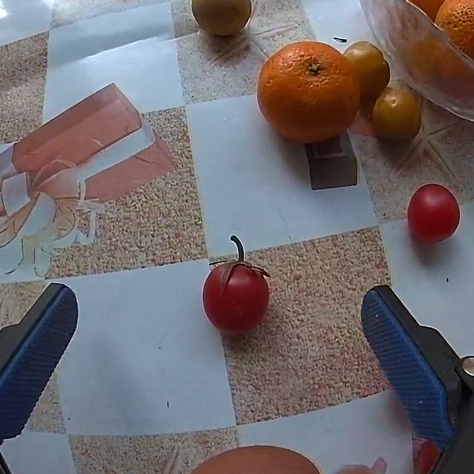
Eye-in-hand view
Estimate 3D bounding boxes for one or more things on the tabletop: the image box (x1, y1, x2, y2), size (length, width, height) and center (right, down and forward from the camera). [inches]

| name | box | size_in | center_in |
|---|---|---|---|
| red cherry tomato | [202, 235, 269, 334] | [1.2, 0.8, 0.7] | [0.0, 0.7, 4.9] |
| red cherry tomato | [407, 184, 460, 243] | [0.8, 0.8, 0.7] | [2.9, -0.2, 5.1] |
| brown round fruit | [372, 85, 421, 141] | [0.8, 0.7, 0.8] | [2.5, -1.8, 5.3] |

